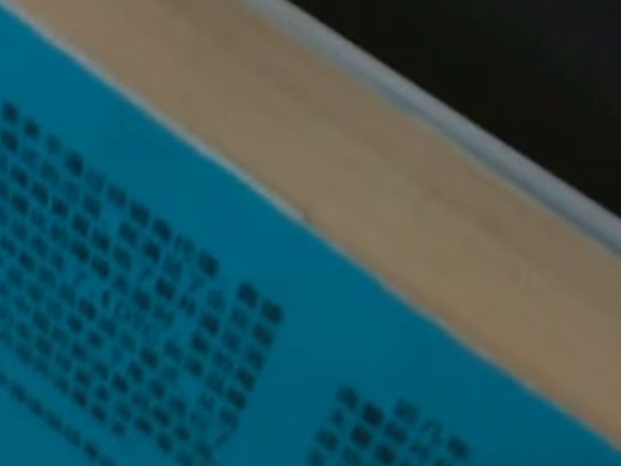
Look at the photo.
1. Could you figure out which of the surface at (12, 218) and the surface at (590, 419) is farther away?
surface at (12, 218)
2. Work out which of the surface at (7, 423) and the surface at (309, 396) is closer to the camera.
surface at (309, 396)
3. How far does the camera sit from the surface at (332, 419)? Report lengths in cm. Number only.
15.7
